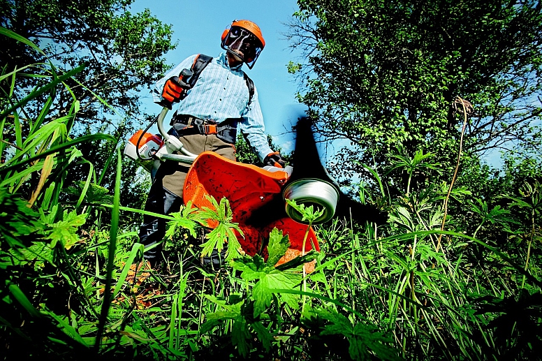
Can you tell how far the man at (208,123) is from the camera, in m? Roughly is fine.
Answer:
2.03 m.
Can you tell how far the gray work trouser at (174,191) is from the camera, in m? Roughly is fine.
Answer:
1.82 m.
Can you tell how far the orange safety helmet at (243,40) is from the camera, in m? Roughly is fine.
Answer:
2.13 m.
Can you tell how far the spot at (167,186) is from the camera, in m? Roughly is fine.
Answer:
1.81 m.
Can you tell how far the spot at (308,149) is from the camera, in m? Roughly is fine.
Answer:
1.13 m.
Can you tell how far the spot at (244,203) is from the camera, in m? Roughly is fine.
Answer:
1.40 m.
